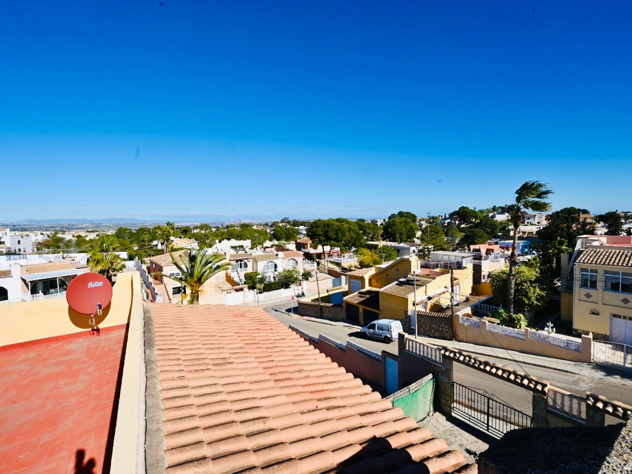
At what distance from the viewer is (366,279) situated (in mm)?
31086

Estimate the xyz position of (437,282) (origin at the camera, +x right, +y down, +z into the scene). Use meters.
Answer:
(9.41, 3.59, 25.57)

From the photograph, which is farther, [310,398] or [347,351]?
[347,351]

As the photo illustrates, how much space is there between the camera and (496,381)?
46.2 feet

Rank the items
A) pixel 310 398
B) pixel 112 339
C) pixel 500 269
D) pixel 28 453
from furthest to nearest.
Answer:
pixel 500 269, pixel 112 339, pixel 310 398, pixel 28 453

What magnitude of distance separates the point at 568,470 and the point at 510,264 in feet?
64.6

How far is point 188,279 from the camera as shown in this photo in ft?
65.0

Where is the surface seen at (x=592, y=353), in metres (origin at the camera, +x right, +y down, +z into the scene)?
(13.44, 5.71, 15.99)

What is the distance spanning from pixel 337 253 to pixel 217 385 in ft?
199

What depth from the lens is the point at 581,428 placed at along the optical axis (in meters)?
4.08

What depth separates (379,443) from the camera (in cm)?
432

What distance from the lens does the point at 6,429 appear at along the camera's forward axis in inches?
176

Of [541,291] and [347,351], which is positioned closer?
[347,351]

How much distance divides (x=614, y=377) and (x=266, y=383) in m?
16.9

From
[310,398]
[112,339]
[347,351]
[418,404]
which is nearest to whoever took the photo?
[310,398]

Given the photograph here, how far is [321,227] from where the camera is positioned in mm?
66002

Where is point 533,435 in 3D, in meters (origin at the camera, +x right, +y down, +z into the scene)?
(2.82, 2.58, 4.26)

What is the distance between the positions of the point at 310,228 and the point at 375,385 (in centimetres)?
5541

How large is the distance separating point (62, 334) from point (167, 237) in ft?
181

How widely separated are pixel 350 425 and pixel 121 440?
2941 mm

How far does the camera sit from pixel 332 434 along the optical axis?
4.32 m

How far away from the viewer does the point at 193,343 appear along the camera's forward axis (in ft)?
23.9
